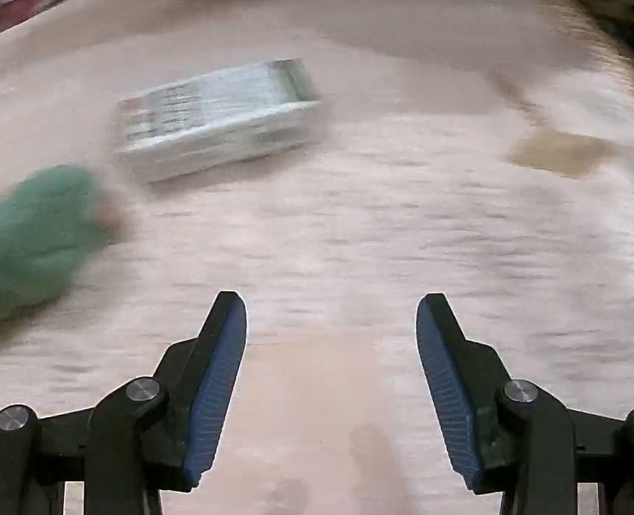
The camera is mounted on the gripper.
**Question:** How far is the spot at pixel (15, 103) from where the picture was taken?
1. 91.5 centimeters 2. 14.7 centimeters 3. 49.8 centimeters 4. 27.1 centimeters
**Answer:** 4

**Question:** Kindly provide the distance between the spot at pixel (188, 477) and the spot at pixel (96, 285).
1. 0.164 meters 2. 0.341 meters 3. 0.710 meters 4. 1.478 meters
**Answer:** 1

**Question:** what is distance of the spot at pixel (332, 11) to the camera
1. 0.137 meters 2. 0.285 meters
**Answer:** 2

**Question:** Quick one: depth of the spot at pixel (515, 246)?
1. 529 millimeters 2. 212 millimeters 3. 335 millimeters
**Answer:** 2

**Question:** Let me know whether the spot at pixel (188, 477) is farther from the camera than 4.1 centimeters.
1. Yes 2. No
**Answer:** 1

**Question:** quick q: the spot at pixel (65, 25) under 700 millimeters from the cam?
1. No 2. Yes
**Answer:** 2

